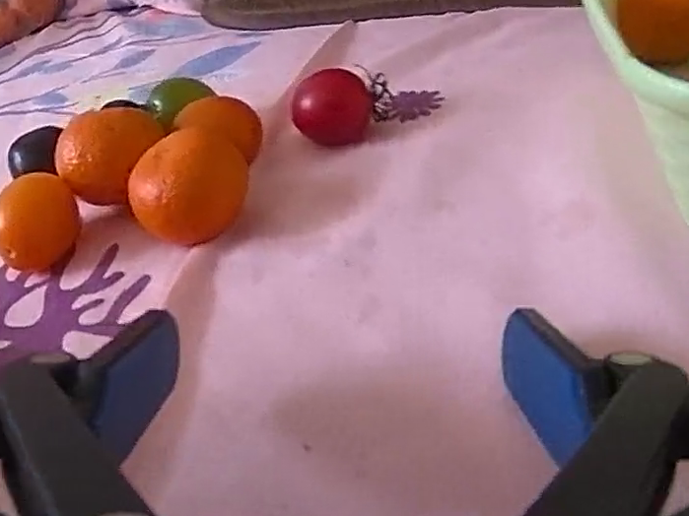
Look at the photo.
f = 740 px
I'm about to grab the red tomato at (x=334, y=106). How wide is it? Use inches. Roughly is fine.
Approximately 1 in
